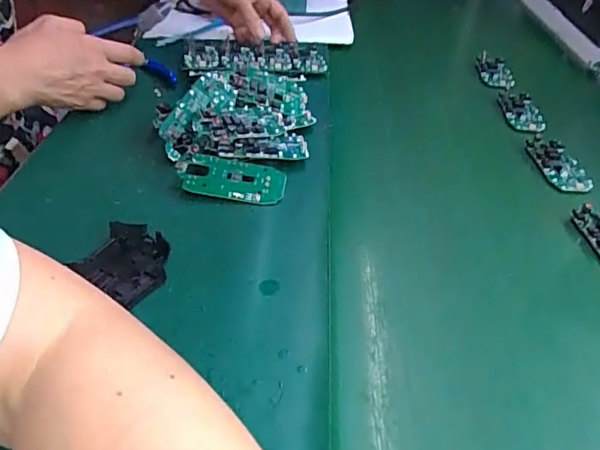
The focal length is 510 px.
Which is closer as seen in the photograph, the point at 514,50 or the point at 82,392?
the point at 82,392

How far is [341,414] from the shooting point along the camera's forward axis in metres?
0.306

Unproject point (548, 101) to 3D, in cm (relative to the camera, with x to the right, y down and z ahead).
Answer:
(53.0, -26.3, 107.1)

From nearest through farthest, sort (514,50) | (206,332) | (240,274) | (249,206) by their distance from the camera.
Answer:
(206,332) < (240,274) < (249,206) < (514,50)

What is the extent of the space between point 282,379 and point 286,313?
0.056 metres

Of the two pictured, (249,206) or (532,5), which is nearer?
(249,206)

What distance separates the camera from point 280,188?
0.464m

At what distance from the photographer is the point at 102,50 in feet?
1.766

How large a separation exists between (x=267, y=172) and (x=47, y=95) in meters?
0.250

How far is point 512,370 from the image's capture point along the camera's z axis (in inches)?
13.93

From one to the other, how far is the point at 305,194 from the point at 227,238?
93 millimetres

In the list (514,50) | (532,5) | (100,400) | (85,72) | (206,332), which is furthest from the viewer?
(514,50)

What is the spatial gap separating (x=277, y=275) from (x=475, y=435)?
174mm

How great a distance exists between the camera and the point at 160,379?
0.190m

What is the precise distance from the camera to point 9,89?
1.620 ft

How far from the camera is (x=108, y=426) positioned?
17.7 centimetres

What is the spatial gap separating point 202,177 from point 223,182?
21 millimetres

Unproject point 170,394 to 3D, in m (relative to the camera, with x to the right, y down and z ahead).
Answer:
(-0.047, 0.062, 0.187)

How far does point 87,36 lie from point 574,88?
2.872 ft

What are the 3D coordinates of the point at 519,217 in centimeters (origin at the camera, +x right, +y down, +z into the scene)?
(21.4, -0.7, 49.0)

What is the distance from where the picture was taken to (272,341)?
0.340 meters

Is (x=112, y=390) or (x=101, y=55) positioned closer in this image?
(x=112, y=390)

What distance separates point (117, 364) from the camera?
0.187 metres
